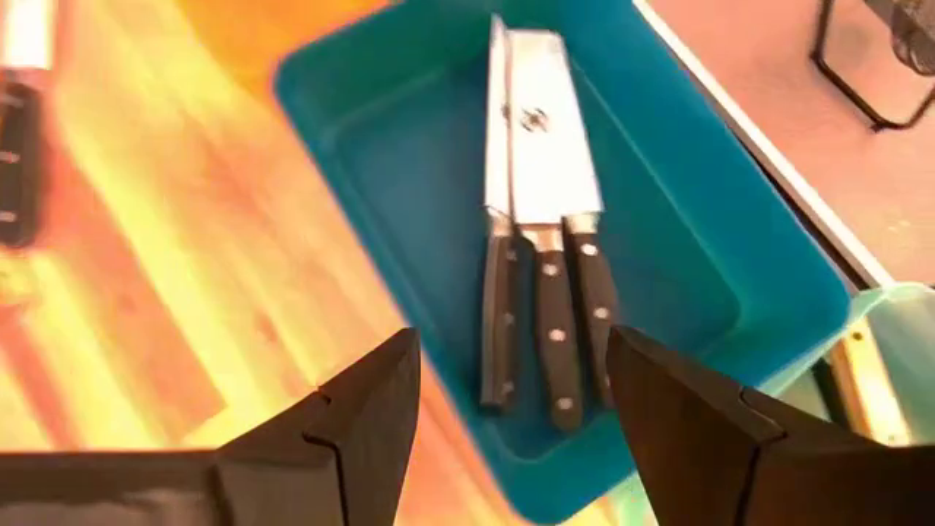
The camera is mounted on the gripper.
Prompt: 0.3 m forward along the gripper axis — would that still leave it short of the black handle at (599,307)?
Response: no

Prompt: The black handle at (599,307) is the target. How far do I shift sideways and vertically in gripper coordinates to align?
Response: right 0.055 m and down 0.058 m

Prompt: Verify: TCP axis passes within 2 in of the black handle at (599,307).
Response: no

